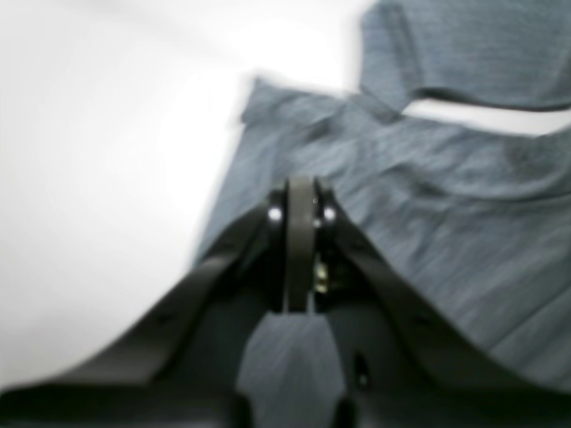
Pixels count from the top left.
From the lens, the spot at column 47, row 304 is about 0.25 meters away.
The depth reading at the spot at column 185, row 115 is 0.28 meters.
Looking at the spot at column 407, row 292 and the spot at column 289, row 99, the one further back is the spot at column 289, row 99.
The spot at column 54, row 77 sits 0.29 meters from the camera.
